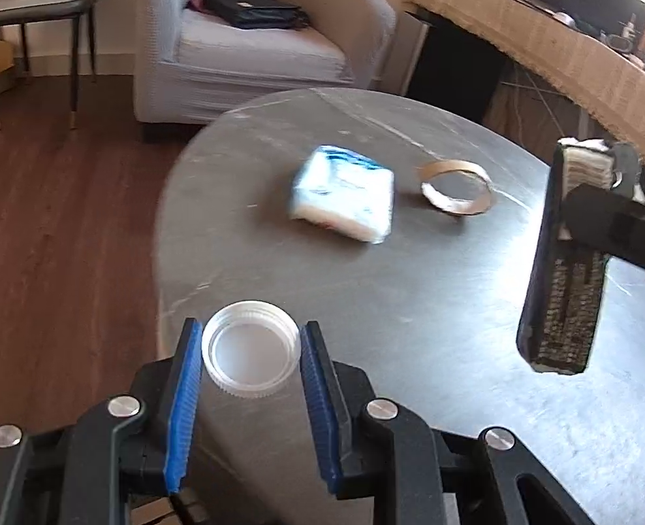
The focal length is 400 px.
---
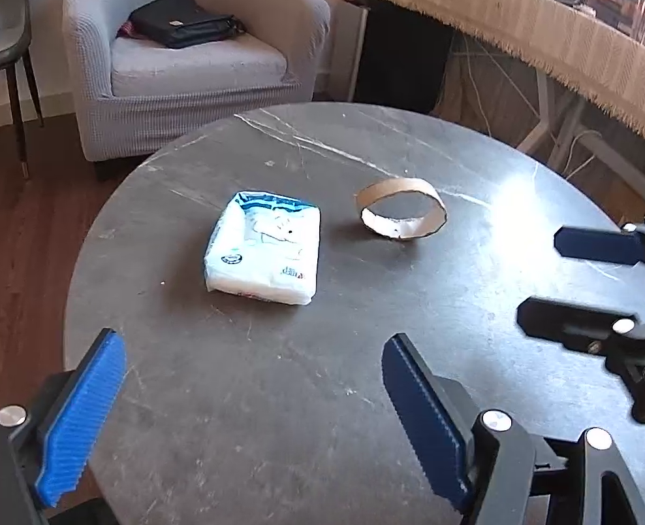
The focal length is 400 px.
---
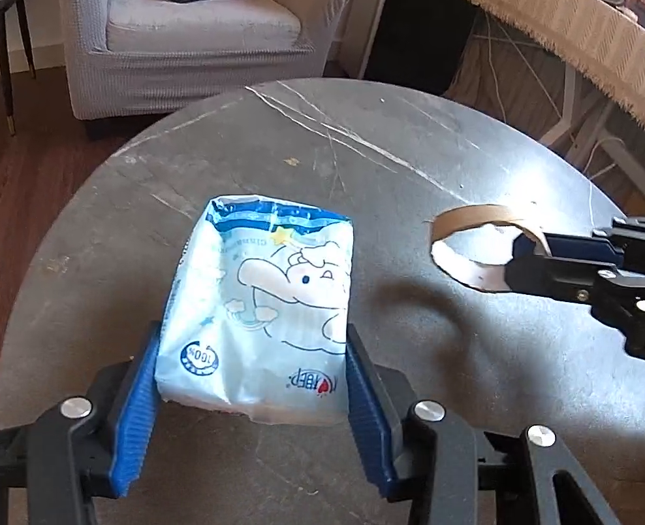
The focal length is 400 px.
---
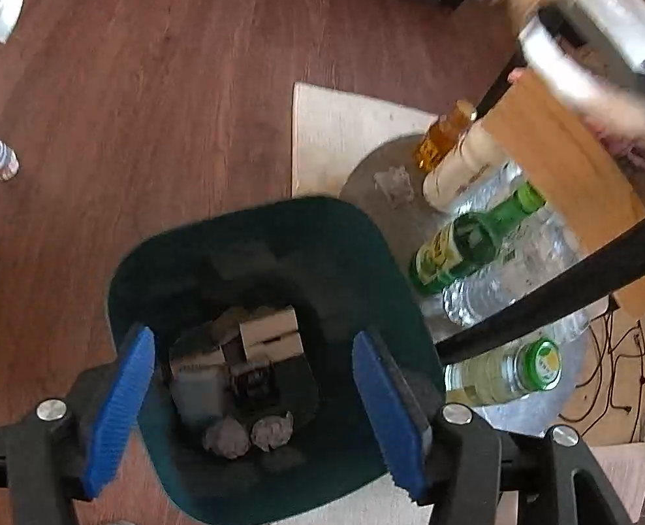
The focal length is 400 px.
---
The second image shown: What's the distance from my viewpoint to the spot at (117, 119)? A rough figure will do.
88 cm
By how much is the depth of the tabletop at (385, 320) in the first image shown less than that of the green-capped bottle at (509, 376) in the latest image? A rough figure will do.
14 cm
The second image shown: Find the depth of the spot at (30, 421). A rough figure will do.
6 cm
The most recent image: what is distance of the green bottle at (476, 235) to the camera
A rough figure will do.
40 cm
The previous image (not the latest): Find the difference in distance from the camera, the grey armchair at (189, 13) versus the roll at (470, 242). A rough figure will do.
55 cm
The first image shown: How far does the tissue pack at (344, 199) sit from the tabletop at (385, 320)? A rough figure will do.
7 cm
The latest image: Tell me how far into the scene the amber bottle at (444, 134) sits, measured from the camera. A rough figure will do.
51 cm
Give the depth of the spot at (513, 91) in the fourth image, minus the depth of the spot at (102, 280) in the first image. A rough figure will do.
-47 cm
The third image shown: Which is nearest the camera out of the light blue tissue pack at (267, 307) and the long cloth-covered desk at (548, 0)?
the light blue tissue pack
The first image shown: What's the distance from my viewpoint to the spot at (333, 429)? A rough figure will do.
8 cm
